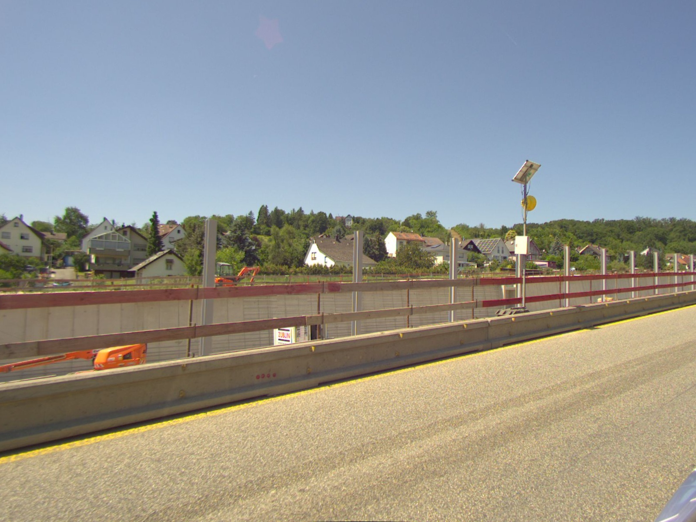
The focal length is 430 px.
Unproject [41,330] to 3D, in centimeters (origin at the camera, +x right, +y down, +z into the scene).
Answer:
(-1834, 401, 2649)

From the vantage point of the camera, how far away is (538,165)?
32.1 feet

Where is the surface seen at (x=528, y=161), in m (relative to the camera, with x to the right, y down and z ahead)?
(4.06, -2.16, 9.56)

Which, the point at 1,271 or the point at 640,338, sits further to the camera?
the point at 1,271

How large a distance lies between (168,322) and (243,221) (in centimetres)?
4992

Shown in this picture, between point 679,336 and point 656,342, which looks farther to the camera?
point 679,336

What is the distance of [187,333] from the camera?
103 feet

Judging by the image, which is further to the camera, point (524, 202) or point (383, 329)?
point (383, 329)

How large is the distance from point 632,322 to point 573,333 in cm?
303

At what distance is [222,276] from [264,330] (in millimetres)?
5411

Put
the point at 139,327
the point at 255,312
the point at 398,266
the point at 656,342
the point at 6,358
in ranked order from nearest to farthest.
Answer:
the point at 656,342 < the point at 6,358 < the point at 139,327 < the point at 255,312 < the point at 398,266

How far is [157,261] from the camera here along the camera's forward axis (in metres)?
59.3

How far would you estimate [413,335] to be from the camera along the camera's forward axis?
38.1 meters

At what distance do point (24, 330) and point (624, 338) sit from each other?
3026 centimetres

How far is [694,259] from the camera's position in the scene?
38749 mm

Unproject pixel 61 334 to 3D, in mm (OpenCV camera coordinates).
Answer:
(-17537, 4313, 27054)

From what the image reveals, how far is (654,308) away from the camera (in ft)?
42.2

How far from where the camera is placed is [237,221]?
258 ft

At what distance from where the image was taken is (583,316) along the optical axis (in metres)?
9.98

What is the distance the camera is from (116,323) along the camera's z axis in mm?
28907

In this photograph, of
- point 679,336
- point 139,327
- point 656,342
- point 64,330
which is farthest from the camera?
point 139,327

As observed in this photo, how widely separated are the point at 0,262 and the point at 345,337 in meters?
37.9

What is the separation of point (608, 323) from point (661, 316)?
2.82 meters
